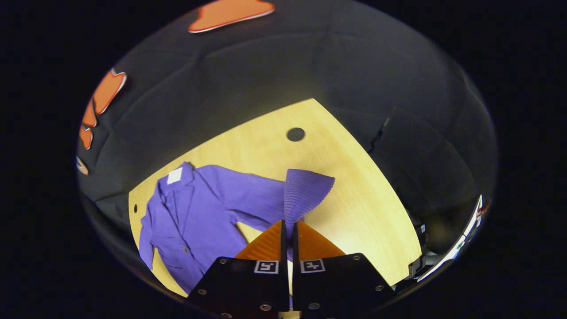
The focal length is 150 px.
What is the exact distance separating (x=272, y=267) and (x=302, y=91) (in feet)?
1.553

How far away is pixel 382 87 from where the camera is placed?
1.245ft

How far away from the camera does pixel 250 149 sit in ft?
1.301

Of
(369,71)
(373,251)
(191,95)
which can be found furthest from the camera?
(369,71)

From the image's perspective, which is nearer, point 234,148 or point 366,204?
point 366,204

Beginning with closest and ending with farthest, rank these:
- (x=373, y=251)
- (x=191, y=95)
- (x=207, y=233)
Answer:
(x=373, y=251) < (x=191, y=95) < (x=207, y=233)

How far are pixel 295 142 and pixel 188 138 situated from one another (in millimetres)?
348

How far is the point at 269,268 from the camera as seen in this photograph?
0.194 ft

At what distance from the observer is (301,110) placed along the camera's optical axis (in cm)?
44.5

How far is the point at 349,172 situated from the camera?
312 millimetres

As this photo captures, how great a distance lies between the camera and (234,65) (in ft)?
0.731

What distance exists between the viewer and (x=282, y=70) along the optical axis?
286 mm

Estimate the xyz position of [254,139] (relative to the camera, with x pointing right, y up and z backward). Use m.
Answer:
(-0.091, 0.084, -0.415)

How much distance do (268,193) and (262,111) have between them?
29.5 cm

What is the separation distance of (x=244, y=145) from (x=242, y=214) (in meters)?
0.224

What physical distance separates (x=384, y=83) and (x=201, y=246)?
843mm

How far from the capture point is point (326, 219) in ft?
0.878

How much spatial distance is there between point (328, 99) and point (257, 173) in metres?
0.383

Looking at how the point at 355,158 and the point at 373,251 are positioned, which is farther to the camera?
the point at 355,158

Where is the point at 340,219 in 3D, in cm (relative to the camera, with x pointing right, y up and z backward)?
(11.8, -13.3, -26.1)

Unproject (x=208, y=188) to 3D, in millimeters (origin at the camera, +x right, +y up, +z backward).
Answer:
(-208, -74, -345)

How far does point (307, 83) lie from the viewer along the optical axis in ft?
1.196

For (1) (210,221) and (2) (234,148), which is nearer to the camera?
(1) (210,221)
